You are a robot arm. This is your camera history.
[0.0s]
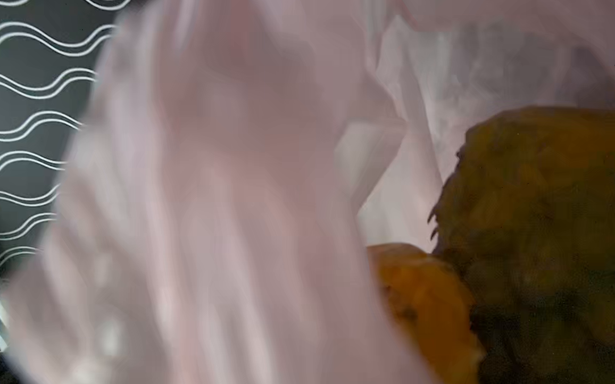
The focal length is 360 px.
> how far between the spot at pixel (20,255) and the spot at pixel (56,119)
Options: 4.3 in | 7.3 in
7.3 in
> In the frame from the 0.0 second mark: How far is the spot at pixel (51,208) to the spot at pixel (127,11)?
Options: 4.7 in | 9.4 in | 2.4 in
9.4 in
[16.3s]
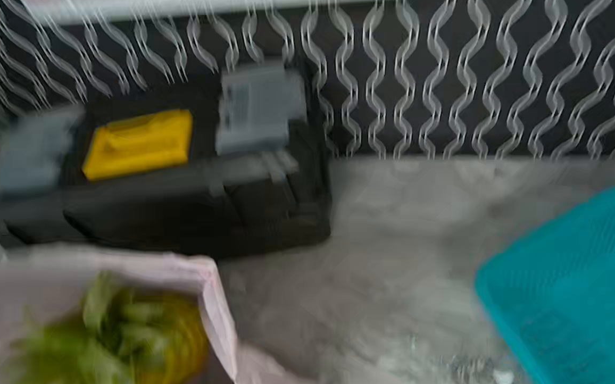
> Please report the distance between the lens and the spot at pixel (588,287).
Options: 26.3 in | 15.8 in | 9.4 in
15.8 in
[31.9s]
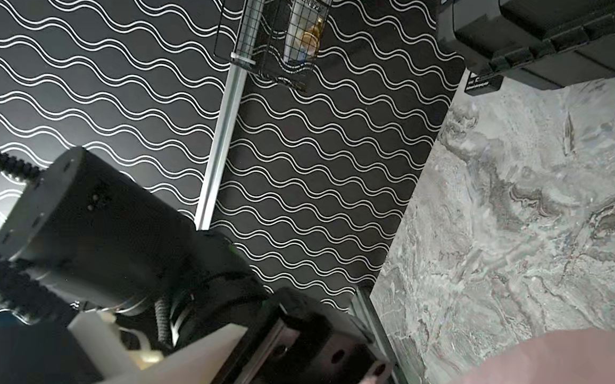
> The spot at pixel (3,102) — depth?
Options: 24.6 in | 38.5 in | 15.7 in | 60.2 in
24.6 in
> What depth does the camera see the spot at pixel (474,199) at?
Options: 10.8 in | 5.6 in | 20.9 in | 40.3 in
20.9 in
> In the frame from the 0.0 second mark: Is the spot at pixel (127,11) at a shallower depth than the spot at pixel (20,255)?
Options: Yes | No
Yes
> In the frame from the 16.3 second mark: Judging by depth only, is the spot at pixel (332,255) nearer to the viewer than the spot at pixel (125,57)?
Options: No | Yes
Yes
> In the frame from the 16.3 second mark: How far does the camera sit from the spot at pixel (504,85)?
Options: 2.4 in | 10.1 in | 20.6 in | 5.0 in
20.6 in
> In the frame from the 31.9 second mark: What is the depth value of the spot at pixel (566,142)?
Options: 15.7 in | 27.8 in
15.7 in
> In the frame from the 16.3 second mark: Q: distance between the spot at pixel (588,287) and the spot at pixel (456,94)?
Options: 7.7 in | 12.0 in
12.0 in
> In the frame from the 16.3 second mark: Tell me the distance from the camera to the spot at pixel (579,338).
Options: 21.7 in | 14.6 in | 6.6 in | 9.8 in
14.6 in
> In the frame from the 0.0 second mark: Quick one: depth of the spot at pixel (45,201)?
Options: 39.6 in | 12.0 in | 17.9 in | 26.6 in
17.9 in
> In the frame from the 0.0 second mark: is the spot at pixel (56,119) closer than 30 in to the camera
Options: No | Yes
Yes
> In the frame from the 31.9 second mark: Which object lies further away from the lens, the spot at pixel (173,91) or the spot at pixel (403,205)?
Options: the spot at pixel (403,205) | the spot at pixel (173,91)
the spot at pixel (403,205)
